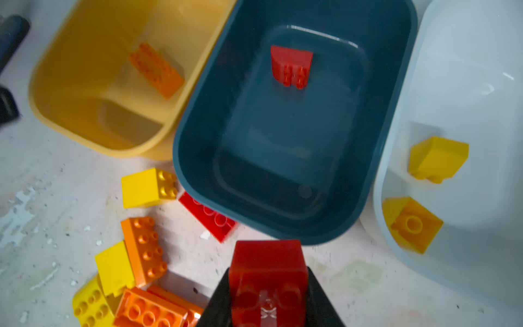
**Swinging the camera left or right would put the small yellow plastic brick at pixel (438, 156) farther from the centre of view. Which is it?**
Left.

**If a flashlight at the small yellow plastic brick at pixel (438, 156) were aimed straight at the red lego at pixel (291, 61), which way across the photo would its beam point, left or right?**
Left.

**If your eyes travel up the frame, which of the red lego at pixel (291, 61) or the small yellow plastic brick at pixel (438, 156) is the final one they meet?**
The red lego.

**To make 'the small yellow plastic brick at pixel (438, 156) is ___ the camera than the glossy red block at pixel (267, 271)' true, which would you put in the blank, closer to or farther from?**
Farther from.

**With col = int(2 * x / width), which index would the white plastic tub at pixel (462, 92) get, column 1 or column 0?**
Column 1.

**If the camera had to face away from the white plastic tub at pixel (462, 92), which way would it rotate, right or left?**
Left.

